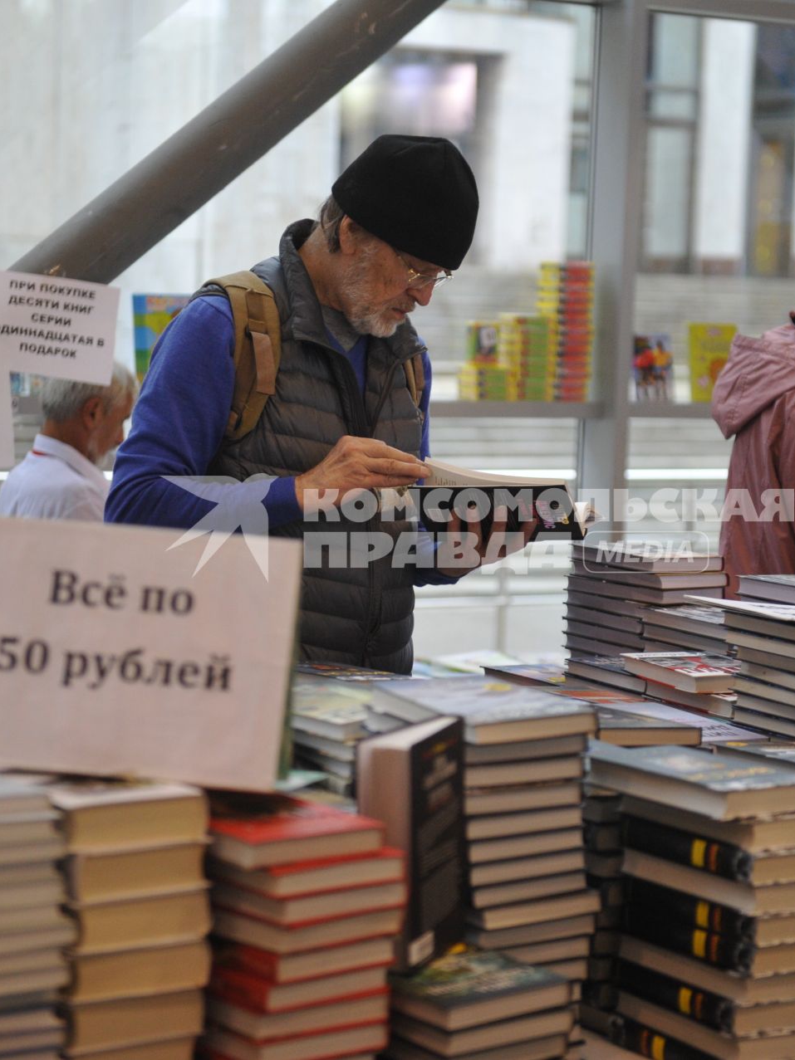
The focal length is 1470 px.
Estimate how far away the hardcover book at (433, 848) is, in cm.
141.5
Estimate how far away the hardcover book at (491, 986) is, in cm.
140.2
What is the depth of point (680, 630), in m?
2.594
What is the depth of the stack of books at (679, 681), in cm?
234.0
